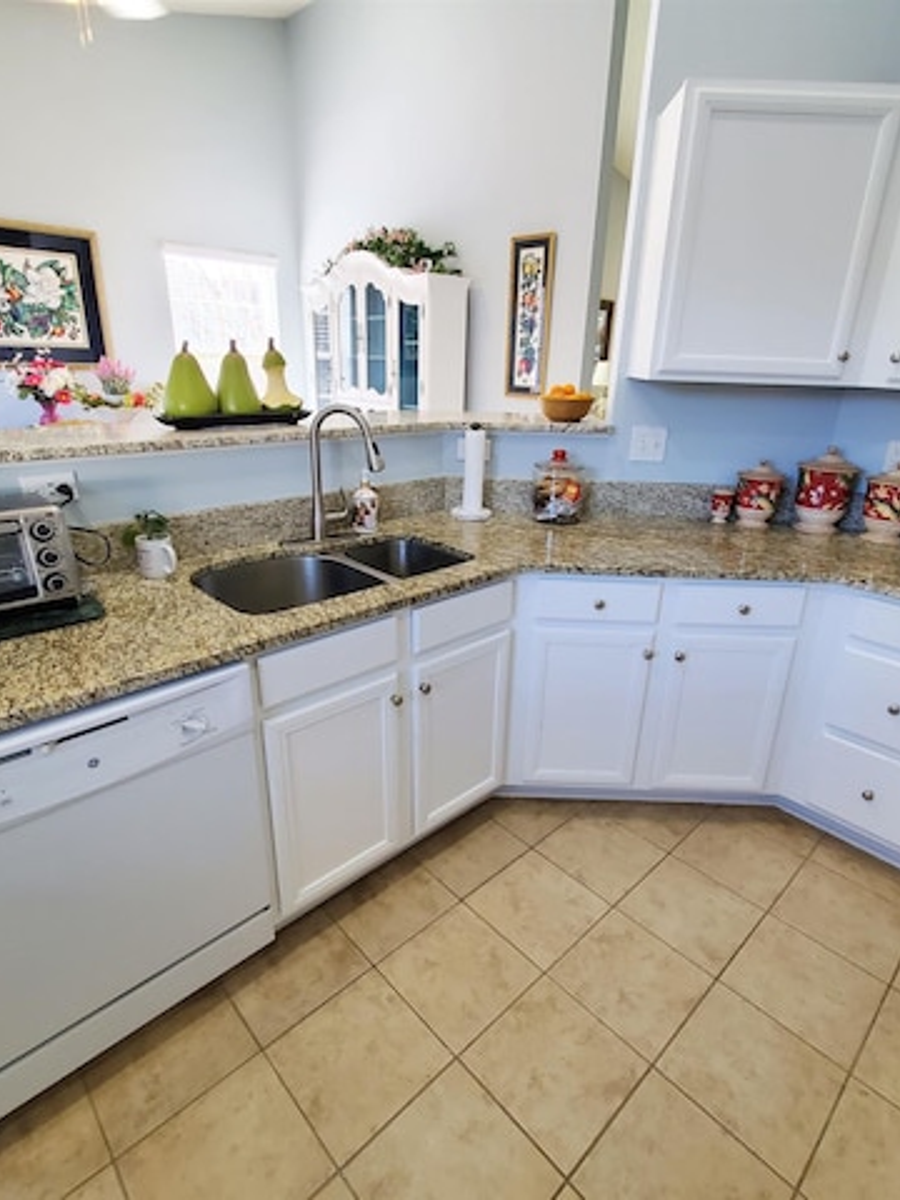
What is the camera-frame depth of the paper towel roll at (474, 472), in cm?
211.1
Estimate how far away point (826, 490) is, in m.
2.098
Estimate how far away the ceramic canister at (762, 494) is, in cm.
216.6
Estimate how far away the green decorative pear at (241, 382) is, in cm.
171.0
